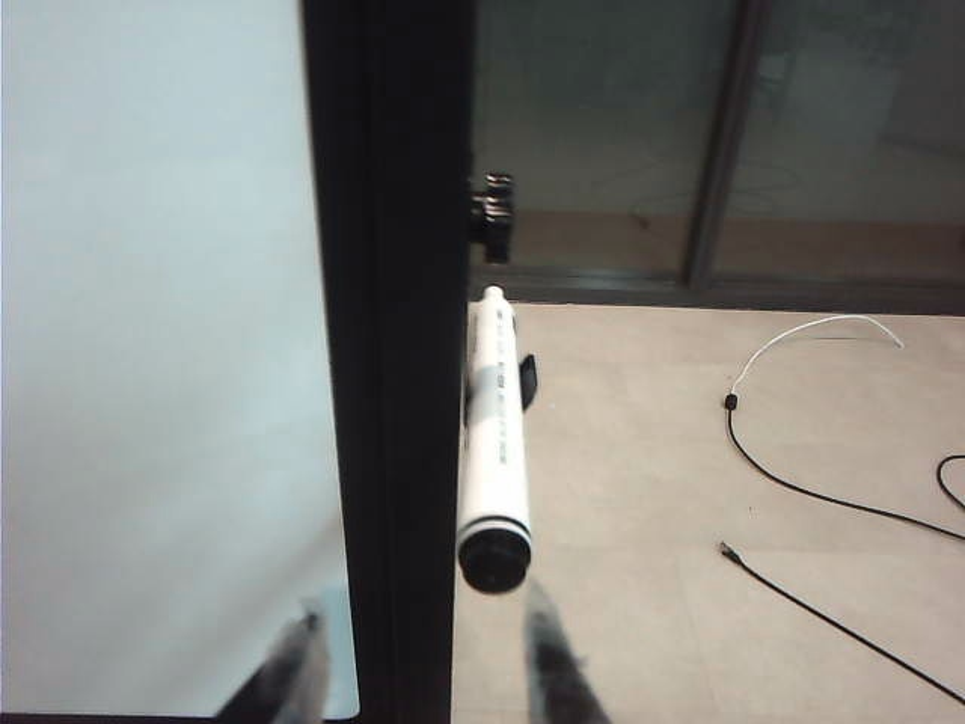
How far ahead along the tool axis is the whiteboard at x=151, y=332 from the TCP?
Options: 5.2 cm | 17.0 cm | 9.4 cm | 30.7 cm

9.4 cm

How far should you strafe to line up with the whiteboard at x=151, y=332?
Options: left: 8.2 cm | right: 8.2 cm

left: 8.2 cm

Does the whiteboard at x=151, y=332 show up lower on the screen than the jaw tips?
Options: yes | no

no

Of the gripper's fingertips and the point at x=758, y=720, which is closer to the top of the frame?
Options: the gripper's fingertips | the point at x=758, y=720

the gripper's fingertips

